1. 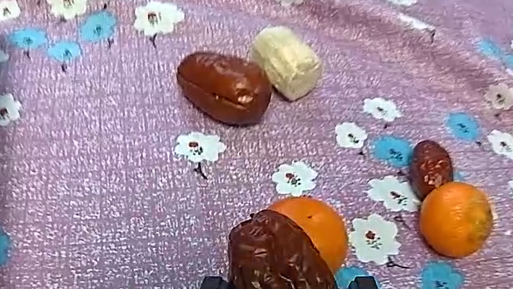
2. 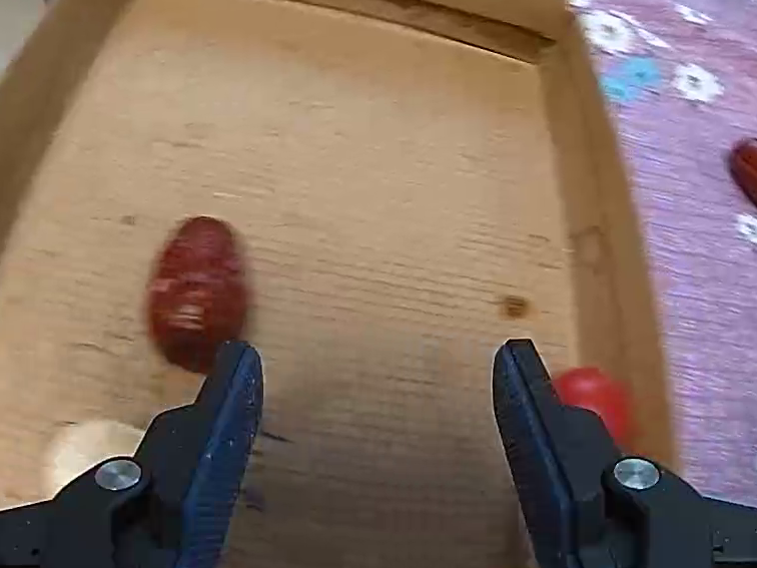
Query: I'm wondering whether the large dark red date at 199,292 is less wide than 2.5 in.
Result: yes
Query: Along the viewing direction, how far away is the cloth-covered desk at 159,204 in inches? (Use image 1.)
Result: Looks like 7.2 in.
